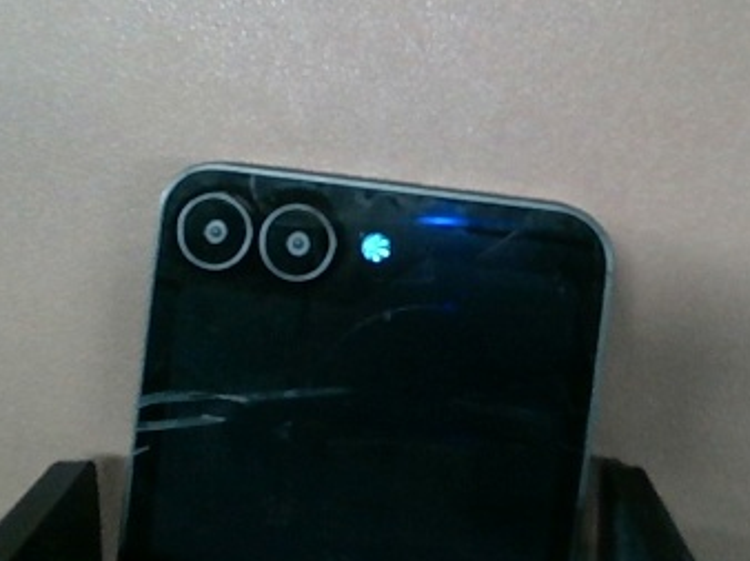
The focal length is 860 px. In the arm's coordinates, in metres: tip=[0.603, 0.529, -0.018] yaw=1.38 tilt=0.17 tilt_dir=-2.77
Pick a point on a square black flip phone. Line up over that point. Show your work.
Square black flip phone: pixel (371, 366)
Where the gripper would land: (357, 488)
Error right in the picture: about 0.007 m
Error up in the picture: about 0.028 m
Picture right, in the arm's axes = (cos(yaw), sin(yaw)) = (cos(1.38), sin(1.38)) = (0.190, 0.982)
Picture up, in the arm's axes = (-sin(yaw), cos(yaw)) = (-0.982, 0.190)
Move = error right * picture right + error up * picture up = 0.007 * (0.190, 0.982) + 0.028 * (-0.982, 0.190) = (-0.026, 0.012) m
Goal = tip + move = (0.603, 0.529) + (-0.026, 0.012) = (0.577, 0.541) m
Distance to move = sqrt((-0.026)^2 + 0.012^2) = 0.029 m
Lined up before moving (within 0.02 m)? 0.029 >= 0.02, so no
